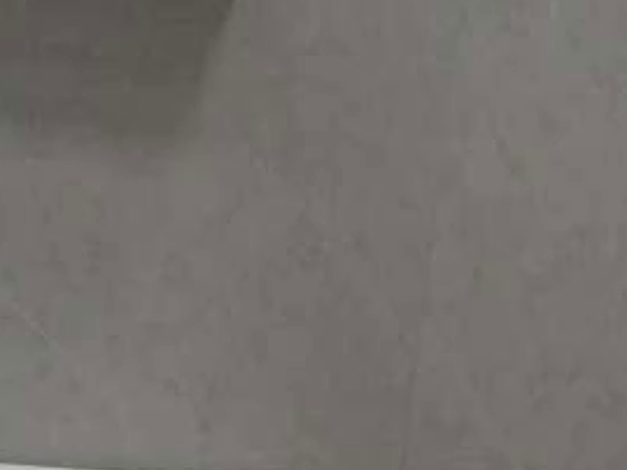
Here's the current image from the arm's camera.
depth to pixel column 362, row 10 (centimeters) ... 67.7
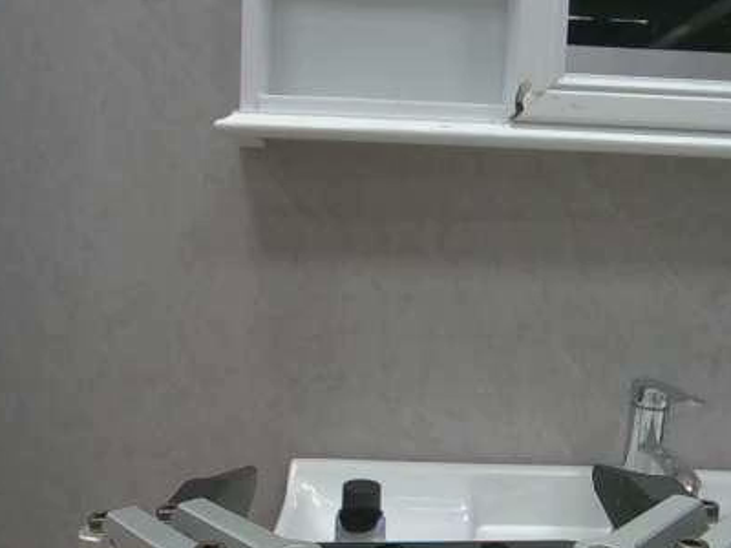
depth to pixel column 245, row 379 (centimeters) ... 84.8
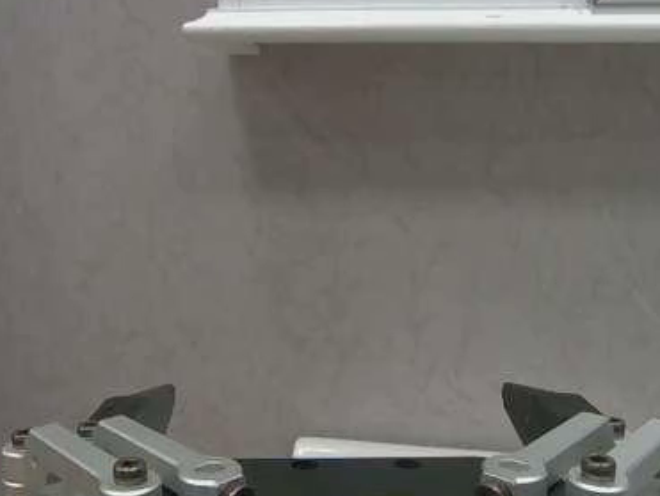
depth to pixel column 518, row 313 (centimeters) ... 64.0
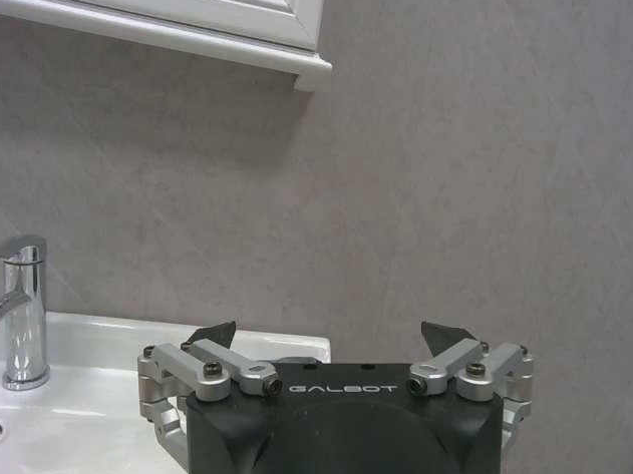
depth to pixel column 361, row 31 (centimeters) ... 54.6
